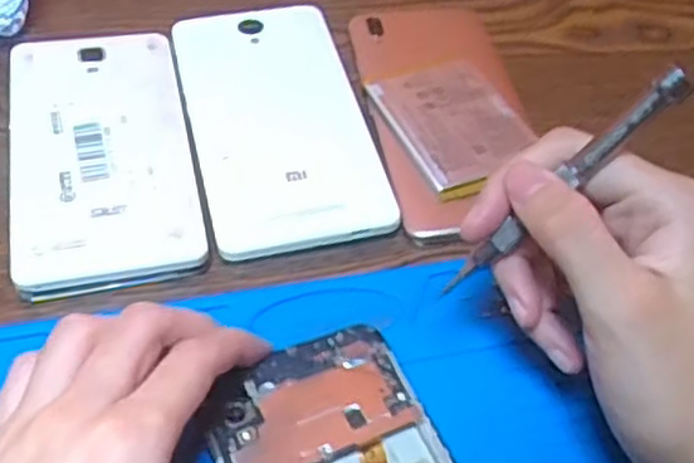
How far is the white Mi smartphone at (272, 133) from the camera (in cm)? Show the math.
Edge pixels: (259, 9), (312, 247)
Actual size across the line of sight ≈ 11.0 cm
Apparent size = √((312 − 259)² + (247 − 9)²) = 244 px
Focal length ≈ 850 px
Depth = focal length × actual size / apparent size = 850 × 11.0 / 244 = 38.3 cm
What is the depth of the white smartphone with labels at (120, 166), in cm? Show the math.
Edge pixels: (108, 36), (108, 288)
Actual size across the line of sight ≈ 10.7 cm
Apparent size = 288 − 36 = 252 px
Depth = focal length × actual size / apparent size = 850 × 10.7 / 252 = 36.1 cm
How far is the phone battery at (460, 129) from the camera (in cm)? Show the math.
Edge pixels: (387, 78), (469, 194)
Actual size across the line of sight ≈ 6.5 cm
Apparent size = √((469 − 387)² + (194 − 78)²) = 142 px
Depth = focal length × actual size / apparent size = 850 × 6.5 / 142 = 38.9 cm
